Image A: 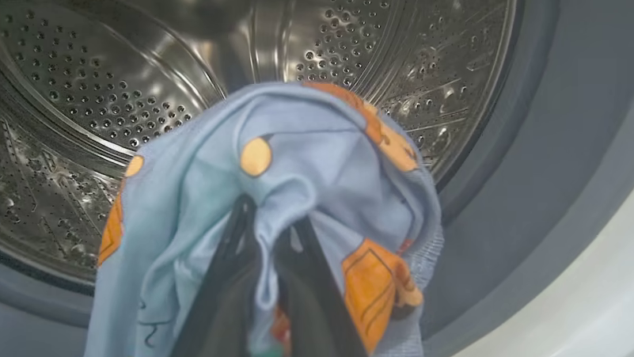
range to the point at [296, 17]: 41.4 centimeters.
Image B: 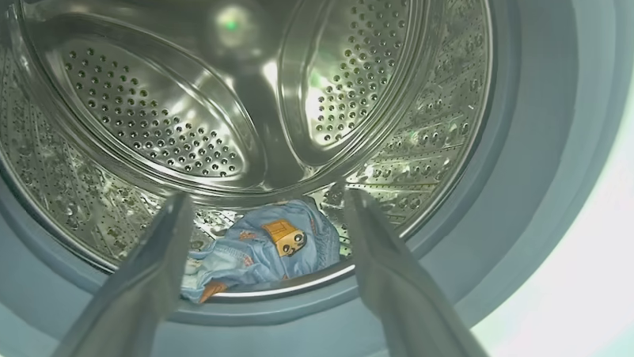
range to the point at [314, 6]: 44.2 centimeters.
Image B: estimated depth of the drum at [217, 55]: 44.5 centimeters.
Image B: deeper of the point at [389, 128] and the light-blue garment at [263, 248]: The point at [389, 128].
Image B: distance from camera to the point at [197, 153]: 49.4 centimeters.
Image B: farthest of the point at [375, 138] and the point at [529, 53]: The point at [375, 138].
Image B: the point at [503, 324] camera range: 26.3 centimeters.
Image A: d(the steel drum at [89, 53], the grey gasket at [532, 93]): 39.3 centimeters.
